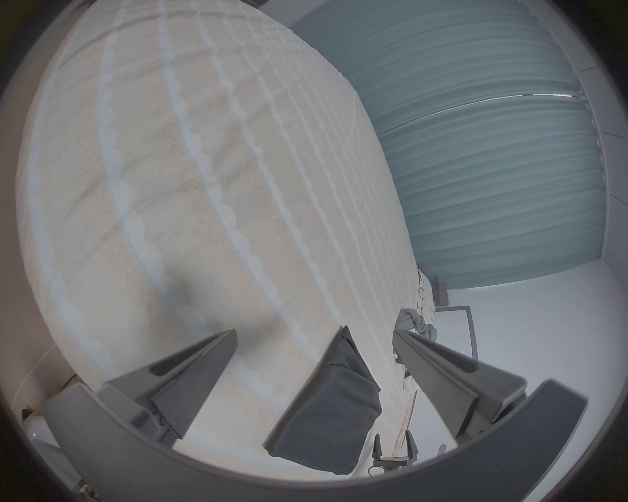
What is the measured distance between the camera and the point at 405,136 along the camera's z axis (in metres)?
1.142

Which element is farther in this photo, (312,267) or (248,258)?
(312,267)

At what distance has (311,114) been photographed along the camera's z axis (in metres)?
0.313

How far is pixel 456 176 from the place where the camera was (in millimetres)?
1074

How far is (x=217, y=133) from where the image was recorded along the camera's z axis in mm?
149

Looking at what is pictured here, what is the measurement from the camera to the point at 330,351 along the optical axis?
0.229 meters

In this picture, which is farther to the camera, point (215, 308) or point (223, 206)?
point (223, 206)

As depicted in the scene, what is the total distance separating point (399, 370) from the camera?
57.1 centimetres

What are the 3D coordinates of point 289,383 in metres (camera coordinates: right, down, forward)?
(-0.029, 0.158, 0.170)

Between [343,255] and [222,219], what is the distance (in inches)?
8.76

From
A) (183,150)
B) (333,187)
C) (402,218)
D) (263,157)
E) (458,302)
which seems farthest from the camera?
(458,302)

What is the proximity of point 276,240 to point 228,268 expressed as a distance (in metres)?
0.069

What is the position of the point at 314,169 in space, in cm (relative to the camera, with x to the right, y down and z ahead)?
(0.2, -14.5, 28.4)

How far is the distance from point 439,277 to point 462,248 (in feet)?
1.328

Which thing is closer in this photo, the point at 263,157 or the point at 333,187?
the point at 263,157

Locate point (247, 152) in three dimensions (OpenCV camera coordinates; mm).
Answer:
(-79, -118, 177)

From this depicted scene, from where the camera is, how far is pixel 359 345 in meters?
0.320

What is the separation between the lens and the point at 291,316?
195 mm

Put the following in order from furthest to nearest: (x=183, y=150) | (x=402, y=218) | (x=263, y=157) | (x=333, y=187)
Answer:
(x=402, y=218)
(x=333, y=187)
(x=263, y=157)
(x=183, y=150)

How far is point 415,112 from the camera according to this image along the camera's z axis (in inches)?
39.47

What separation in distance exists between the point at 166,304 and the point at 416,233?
5.845 feet

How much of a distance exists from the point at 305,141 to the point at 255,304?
28.1 cm

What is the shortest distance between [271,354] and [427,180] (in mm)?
1638
